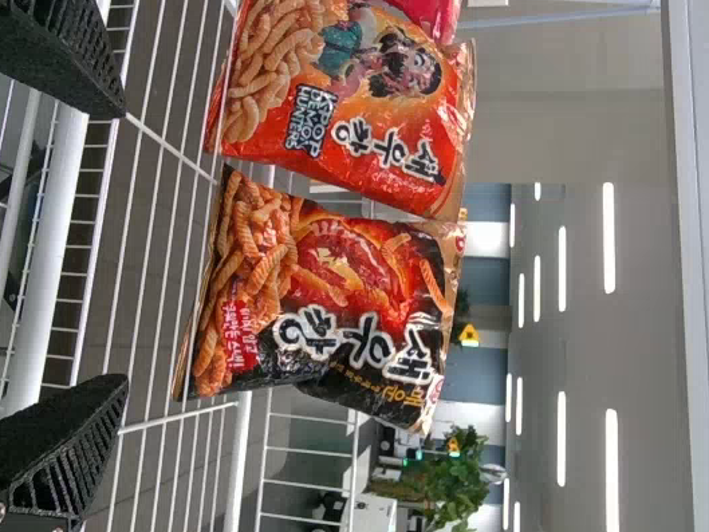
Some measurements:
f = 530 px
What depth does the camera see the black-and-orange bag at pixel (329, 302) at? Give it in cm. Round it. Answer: approximately 38 cm
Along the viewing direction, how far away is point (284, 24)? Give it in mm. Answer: approximately 397 mm
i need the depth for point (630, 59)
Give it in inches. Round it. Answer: approximately 56 in
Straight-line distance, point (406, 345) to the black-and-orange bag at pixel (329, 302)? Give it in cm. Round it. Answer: approximately 7 cm
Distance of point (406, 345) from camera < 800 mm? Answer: yep
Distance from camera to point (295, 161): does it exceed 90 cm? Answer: nope
